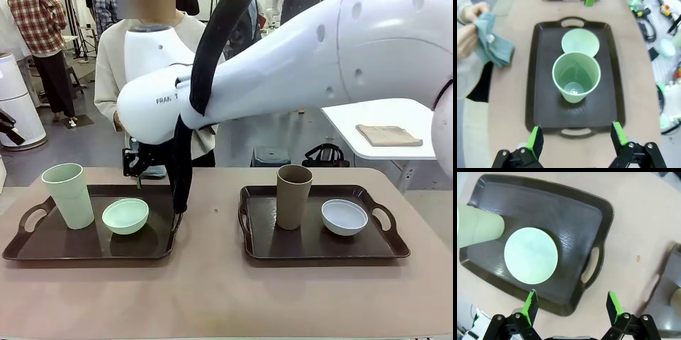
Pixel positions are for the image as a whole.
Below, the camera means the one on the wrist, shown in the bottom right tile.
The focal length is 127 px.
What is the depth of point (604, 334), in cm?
32.3
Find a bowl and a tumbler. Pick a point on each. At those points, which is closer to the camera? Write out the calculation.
Bowl: pixel (531, 255), depth ≈ 24.5 cm
Tumbler: pixel (478, 230), depth ≈ 18.2 cm
Compare the depths: 18.2 < 24.5
Closer to the camera: tumbler
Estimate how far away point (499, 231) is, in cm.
27.1
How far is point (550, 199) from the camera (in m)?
0.269
